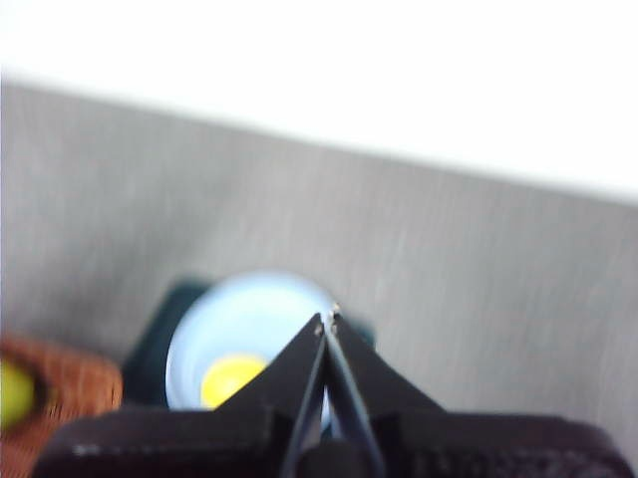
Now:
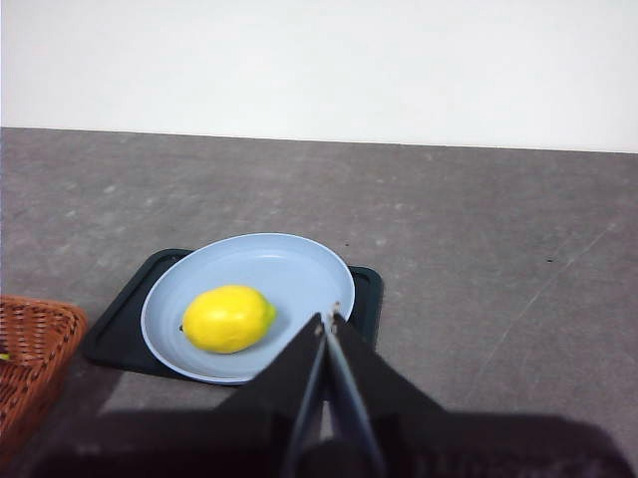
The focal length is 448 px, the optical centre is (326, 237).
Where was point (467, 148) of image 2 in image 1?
[477, 172]
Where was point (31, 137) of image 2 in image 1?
[41, 103]
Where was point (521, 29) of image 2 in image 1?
[553, 75]
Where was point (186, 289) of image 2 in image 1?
[201, 337]
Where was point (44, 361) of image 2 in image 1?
hidden
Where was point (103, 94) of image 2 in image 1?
[114, 68]
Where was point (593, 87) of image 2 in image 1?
[614, 138]
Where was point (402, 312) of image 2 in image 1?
hidden
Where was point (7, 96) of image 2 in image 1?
[14, 55]
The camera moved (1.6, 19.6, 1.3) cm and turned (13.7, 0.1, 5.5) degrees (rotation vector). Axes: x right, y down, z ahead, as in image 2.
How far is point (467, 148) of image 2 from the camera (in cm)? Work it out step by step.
Match in image 1: (477, 172)
Lens distortion: small
Without the rotation = (477, 172) rotated by (-13.7, -0.1, -5.5) degrees = (473, 266)
Parallax in y = 266 − 148 = 118 px
Pixels from centre = 266 − 237 = 29 px
Depth = (focal length × move down − pixels from centre × move ahead) ÷ parallax = (448 × 19.6 − 29 × 1.3) ÷ 118 = (8780.8 − 37.7) ÷ 118 = 8743.1 ÷ 118 = 74.1 cm
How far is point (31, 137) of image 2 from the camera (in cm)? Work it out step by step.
Match in image 1: (41, 103)
Lens distortion: small
Without the rotation = (41, 103) rotated by (-13.7, -0.1, -5.5) degrees = (43, 240)
Parallax in y = 240 − 137 = 103 px
Pixels from centre = 240 − 237 = 3 px
Depth = (focal length × move down − pixels from centre × move ahead) ÷ parallax = (448 × 19.6 − 3 × 1.3) ÷ 103 = (8780.8 − 3.9) ÷ 103 = 8776.9 ÷ 103 = 85.2 cm
